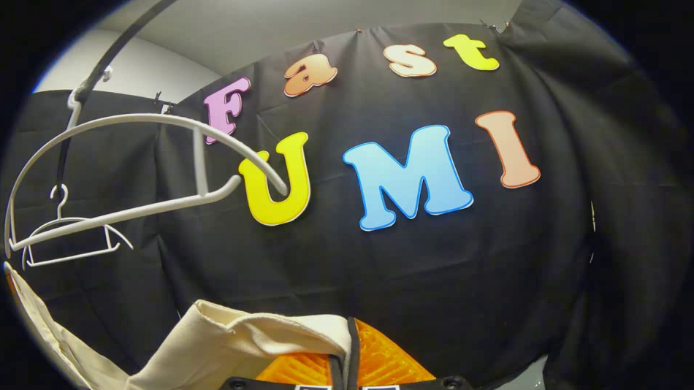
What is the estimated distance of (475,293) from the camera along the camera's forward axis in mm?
607

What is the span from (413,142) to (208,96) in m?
1.017

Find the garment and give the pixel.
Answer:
[219, 354]

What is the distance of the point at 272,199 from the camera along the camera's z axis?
0.751m

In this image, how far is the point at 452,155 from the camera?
0.677 meters

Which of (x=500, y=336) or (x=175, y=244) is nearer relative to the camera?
(x=500, y=336)

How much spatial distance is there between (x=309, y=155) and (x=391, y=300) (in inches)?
23.47

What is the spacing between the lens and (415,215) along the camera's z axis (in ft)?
2.232

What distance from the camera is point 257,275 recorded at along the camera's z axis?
2.260 feet

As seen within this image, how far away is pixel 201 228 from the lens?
0.754 m

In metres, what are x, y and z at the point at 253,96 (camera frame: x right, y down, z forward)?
(-0.399, -0.498, 0.885)

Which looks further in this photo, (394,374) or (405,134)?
(405,134)

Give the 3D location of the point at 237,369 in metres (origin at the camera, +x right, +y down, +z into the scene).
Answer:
(-0.075, 0.129, 0.102)

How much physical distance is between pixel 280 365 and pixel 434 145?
0.743m

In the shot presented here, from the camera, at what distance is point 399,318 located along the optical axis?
635mm

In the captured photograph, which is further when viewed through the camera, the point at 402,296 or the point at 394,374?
the point at 402,296

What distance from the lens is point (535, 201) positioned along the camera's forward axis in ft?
1.935

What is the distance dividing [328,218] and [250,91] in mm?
741
